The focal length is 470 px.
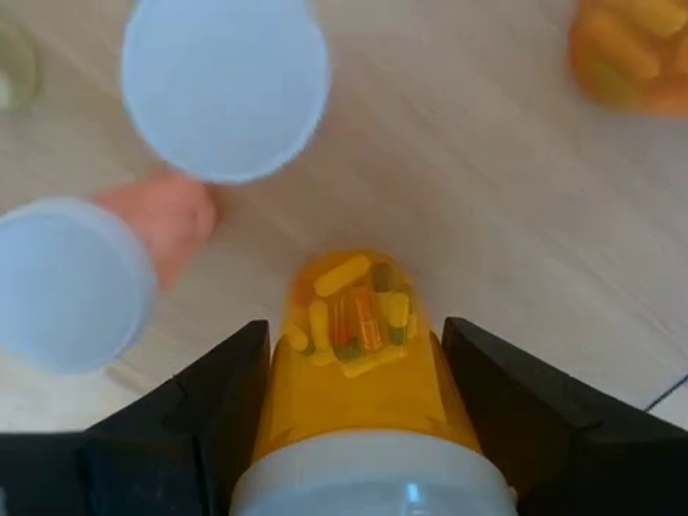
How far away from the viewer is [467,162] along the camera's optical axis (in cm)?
13.3

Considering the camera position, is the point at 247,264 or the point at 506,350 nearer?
the point at 506,350

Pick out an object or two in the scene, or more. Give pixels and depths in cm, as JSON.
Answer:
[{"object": "orange bottle", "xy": [351, 376], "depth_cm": 7.7}]

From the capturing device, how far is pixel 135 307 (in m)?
0.069

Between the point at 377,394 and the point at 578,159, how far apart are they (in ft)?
0.326

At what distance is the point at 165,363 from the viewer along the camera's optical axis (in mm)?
144

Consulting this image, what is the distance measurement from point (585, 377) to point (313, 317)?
0.362ft

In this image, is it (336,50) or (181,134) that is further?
(336,50)

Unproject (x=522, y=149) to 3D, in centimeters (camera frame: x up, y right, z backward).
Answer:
(3.0, 4.9, -13.2)

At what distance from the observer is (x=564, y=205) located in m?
0.139

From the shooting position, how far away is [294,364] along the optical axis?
83 millimetres

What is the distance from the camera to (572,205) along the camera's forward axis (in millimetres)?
139

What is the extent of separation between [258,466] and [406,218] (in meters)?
0.087

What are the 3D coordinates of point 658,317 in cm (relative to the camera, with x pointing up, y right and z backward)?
(-1.9, 9.9, -15.3)

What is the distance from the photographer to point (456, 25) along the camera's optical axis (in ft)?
0.400

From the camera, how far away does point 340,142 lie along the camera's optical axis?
0.420 feet
